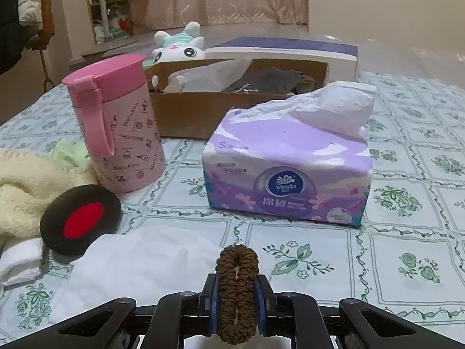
> Tell me how wide the purple tissue pack is. I need it in centimetres. A rough figure will do.
8 cm.
> The brown scrunchie vs the white cloth at x=22, y=254, which is nearer the lens?
The brown scrunchie.
> Can you tell me which is farther away, the patterned bedcover or the cardboard box at x=193, y=116?
The cardboard box.
